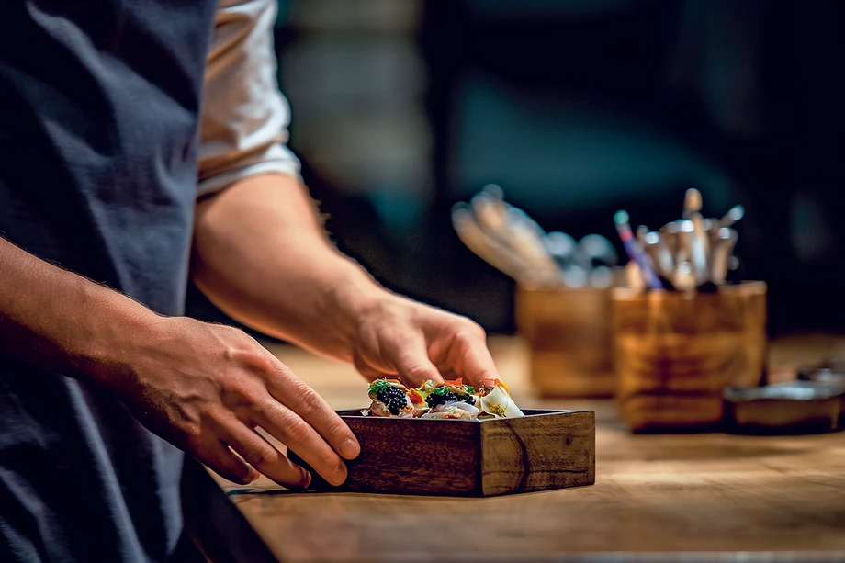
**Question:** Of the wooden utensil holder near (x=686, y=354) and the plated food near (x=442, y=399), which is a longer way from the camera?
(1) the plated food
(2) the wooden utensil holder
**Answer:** 2

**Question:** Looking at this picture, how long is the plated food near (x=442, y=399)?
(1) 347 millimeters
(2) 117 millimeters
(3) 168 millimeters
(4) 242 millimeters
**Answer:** 2

